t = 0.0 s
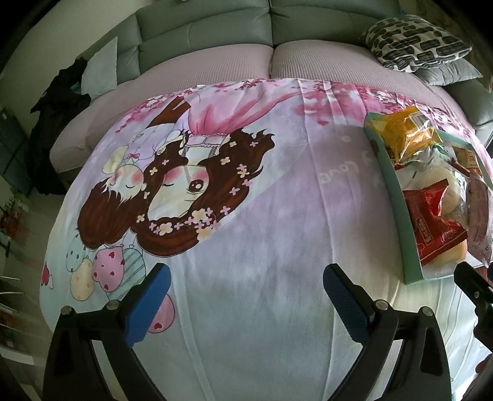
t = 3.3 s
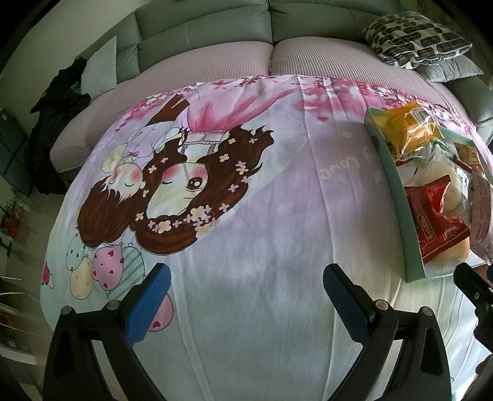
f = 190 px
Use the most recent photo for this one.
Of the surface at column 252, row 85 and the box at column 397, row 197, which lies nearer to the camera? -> The nearer one is the box at column 397, row 197.
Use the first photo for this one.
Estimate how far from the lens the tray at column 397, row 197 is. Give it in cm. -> I'd estimate 14.6 centimetres.
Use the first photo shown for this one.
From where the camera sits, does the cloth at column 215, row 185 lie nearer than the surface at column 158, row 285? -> no
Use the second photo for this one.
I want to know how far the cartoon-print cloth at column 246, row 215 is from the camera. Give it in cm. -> It's roughly 18.1 centimetres from the lens.
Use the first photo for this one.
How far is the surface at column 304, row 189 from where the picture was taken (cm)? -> 18.8 centimetres or so.
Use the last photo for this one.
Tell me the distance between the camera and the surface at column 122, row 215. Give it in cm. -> Roughly 21.0 centimetres from the viewpoint.
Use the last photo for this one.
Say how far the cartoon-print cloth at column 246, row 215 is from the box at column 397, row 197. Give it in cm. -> That's roughly 15.8 centimetres.
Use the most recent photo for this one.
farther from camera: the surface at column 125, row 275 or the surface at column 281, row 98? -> The surface at column 281, row 98.
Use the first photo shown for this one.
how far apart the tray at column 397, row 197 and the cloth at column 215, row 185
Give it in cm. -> That's roughly 19.9 centimetres.
